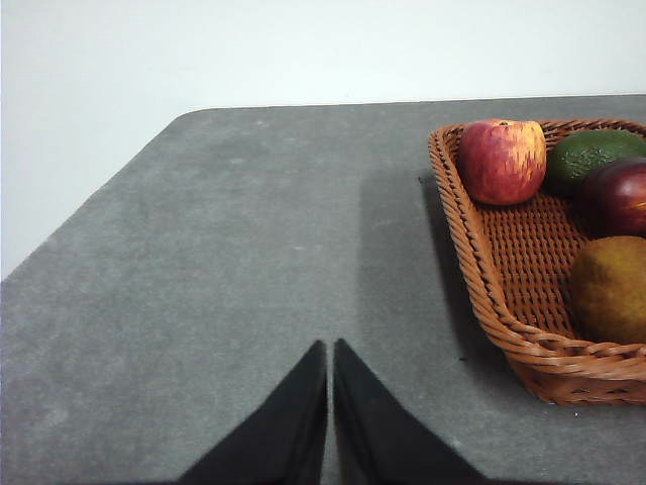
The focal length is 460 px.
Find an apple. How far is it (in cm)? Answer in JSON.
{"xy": [503, 152], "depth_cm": 35.7}
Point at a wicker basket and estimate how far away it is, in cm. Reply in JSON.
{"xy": [517, 250], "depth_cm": 34.1}
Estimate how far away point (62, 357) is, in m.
0.286
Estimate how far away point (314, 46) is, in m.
0.667
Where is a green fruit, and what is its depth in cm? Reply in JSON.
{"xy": [583, 151], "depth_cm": 37.0}
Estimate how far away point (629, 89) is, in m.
0.693
